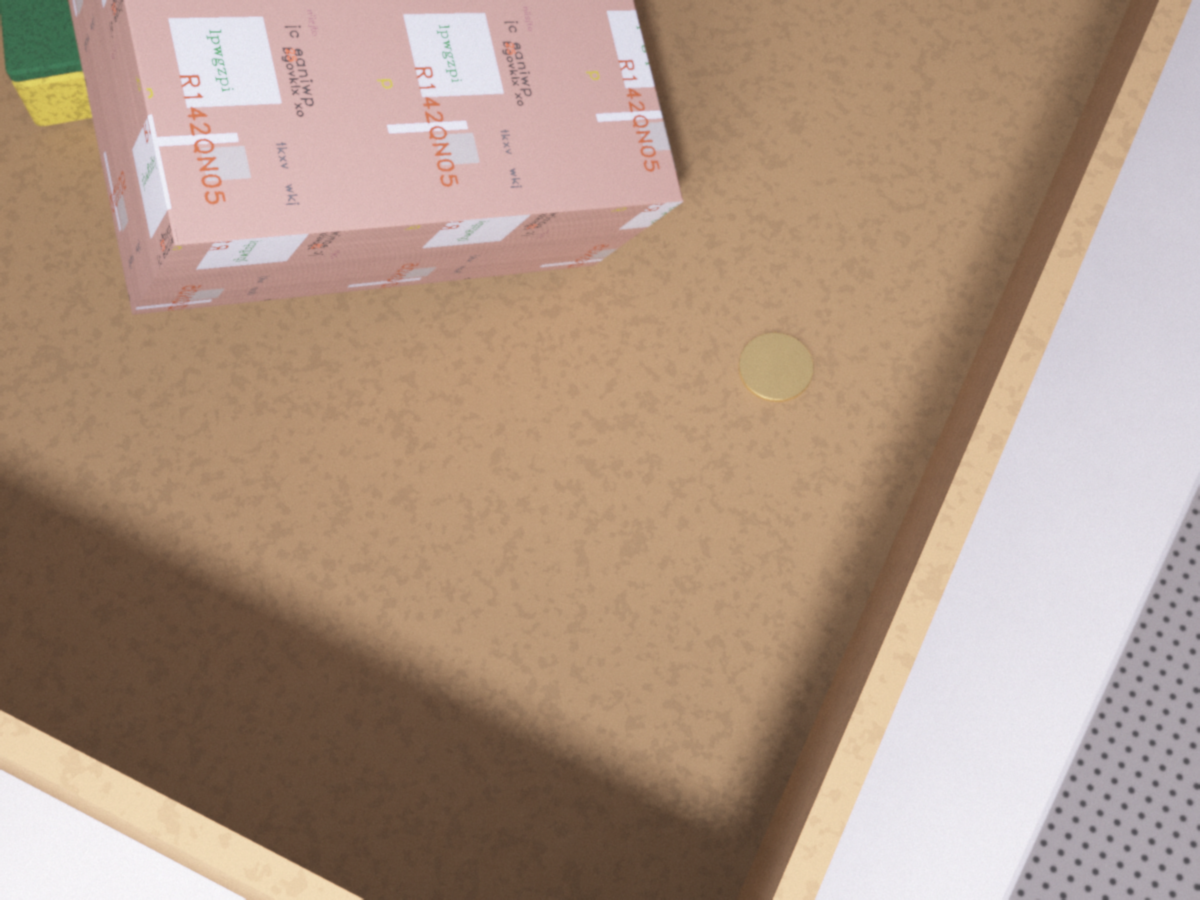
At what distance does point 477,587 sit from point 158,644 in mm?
98

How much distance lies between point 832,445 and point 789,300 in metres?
0.054

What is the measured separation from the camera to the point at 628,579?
481 millimetres

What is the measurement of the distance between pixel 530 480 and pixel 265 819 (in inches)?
5.15

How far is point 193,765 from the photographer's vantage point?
456 millimetres

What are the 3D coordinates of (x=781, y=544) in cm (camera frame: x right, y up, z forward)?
(5.7, -3.0, 48.6)

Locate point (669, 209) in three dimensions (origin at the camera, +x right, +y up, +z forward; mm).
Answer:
(21, 74, 475)

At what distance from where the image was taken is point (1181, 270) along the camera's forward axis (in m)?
0.529

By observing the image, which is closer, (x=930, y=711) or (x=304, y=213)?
(x=304, y=213)

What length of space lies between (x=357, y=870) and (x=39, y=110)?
28.2cm

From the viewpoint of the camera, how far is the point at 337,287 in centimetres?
47.4

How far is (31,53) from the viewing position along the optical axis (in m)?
0.516

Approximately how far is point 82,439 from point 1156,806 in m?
1.047

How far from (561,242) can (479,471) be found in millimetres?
77

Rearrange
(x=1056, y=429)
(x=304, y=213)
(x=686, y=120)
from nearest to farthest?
(x=304, y=213) → (x=1056, y=429) → (x=686, y=120)

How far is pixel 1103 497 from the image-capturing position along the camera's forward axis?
1.629ft

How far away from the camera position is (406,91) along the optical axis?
0.434 meters

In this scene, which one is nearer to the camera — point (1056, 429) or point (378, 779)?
point (378, 779)

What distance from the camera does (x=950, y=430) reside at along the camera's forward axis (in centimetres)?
43.8

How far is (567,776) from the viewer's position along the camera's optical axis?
457 mm

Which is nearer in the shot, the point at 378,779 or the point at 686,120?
the point at 378,779

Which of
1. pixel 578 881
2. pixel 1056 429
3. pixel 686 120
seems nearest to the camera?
pixel 578 881

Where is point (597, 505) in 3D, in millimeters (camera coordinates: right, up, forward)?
(-1, -18, 490)
